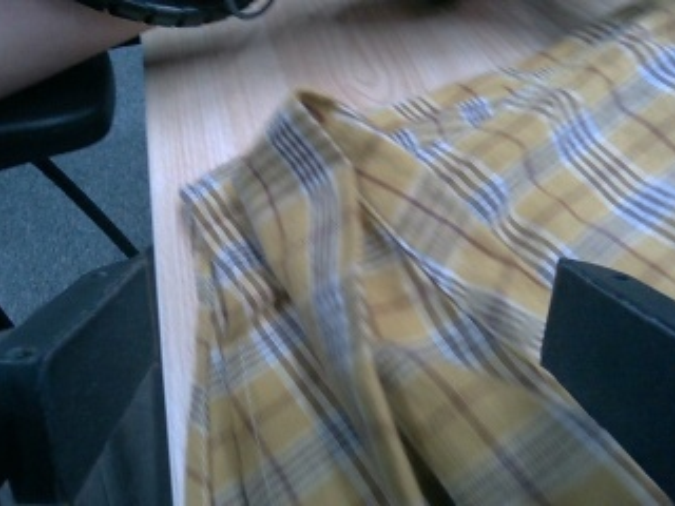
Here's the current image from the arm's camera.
I wonder if the point at [66, 235] is further away from the camera than the shirt seen at [452, 264].
Answer: yes
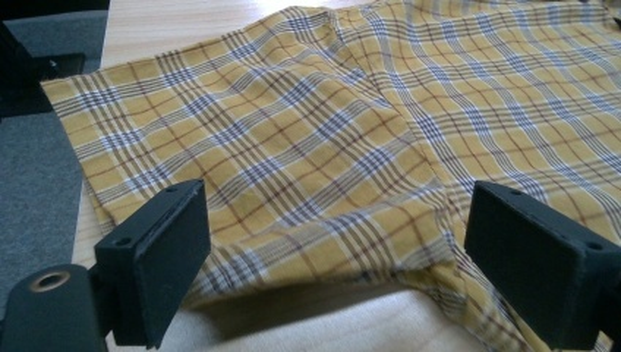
I wonder if the point at [516, 123] is further away from the camera than the point at [32, 231].
Answer: no
